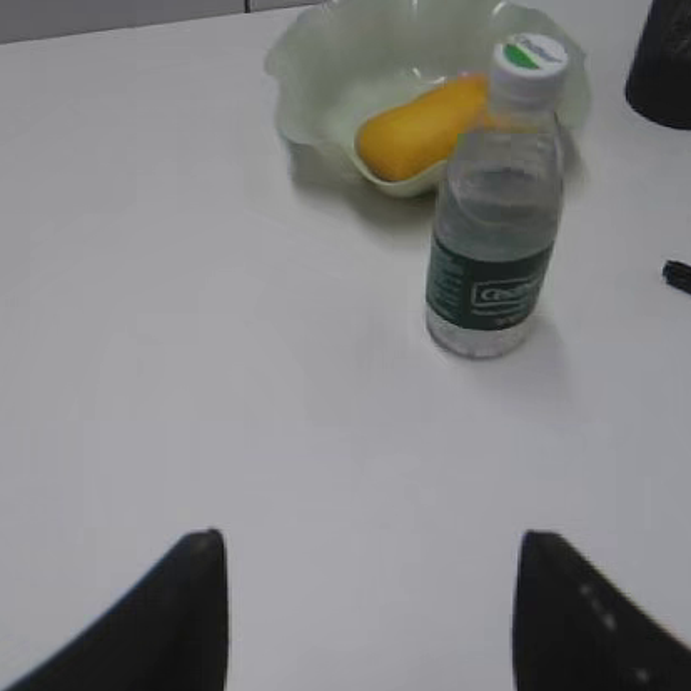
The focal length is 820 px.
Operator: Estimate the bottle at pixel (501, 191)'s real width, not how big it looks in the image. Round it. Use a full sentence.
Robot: The bottle at pixel (501, 191) is approximately 6 cm in width.
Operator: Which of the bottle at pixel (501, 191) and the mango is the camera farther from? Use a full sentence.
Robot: Looking at the bottle at pixel (501, 191) and the mango, the one further back is the mango.
